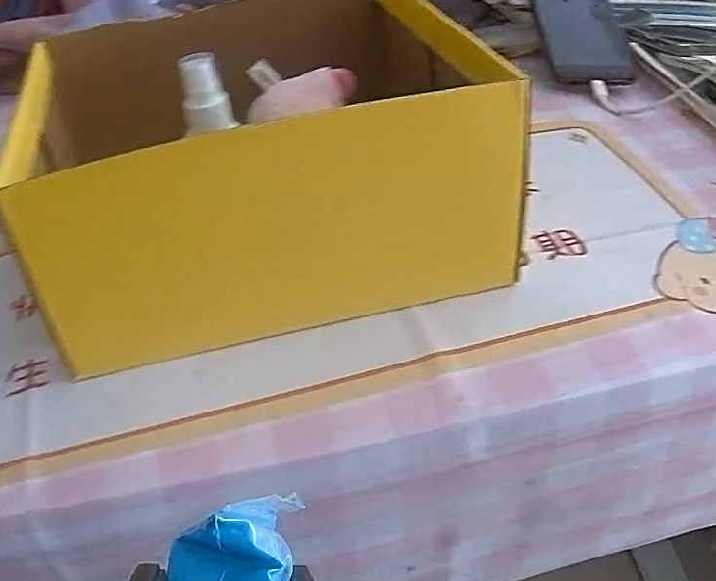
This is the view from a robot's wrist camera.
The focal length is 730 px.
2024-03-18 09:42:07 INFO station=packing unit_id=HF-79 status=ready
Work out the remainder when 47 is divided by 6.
5
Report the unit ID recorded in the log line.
The unit ID in the log line is HF-79.
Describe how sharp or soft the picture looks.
The picture is somewhat soft and grainy, with fine details smeared.
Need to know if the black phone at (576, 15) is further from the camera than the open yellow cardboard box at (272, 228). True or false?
true
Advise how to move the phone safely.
Unplug the cable first, then lift gently
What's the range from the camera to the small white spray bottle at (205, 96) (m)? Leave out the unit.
0.368
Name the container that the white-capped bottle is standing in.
An open yellow box
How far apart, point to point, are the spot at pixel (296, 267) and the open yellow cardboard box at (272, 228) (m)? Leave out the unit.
0.026
